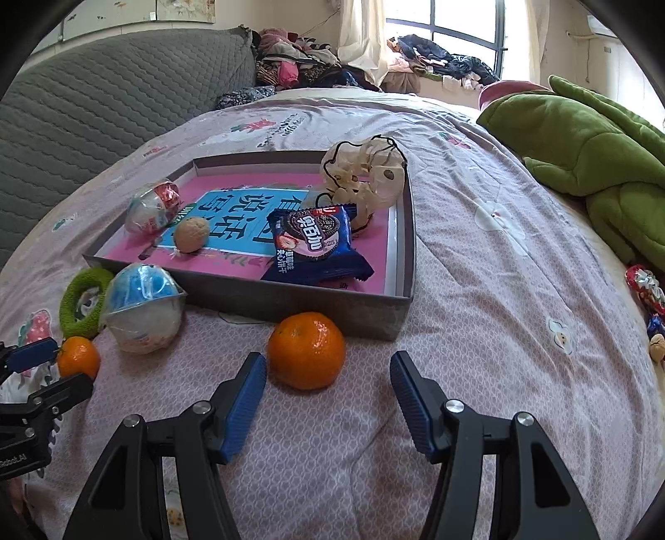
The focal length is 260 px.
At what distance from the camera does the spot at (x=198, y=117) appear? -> Depth: 69.3 cm.
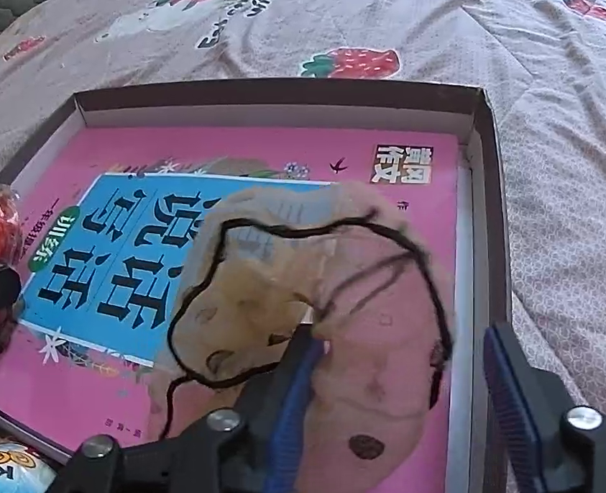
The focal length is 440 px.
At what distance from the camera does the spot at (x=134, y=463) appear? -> Depth: 7.8 cm.
